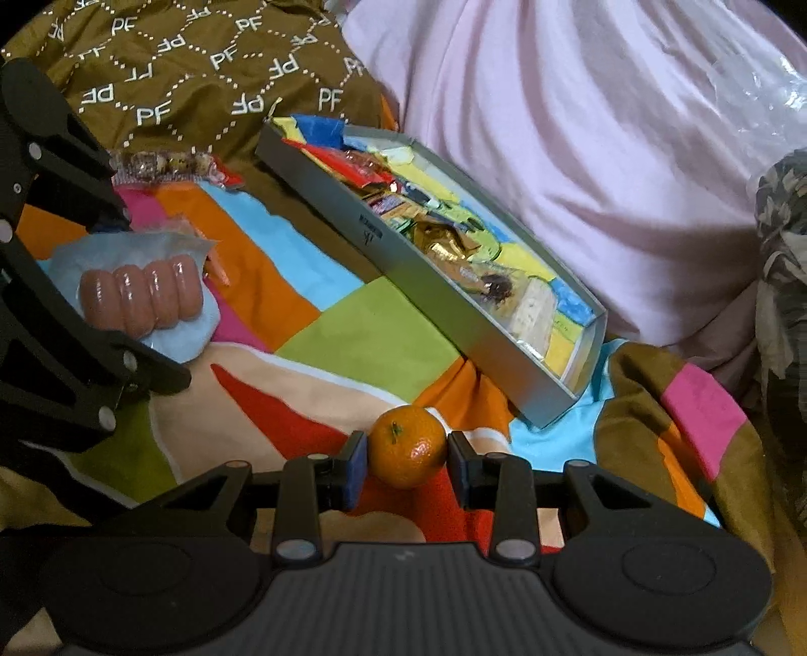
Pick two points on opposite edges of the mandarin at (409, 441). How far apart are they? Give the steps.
Real span ≈ 3.3 cm
Opposite edges: (409, 405), (409, 489)
Apparent span = 489 - 405 = 84 px
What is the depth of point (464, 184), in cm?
44.5
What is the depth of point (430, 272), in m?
0.24
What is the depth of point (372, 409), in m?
0.20
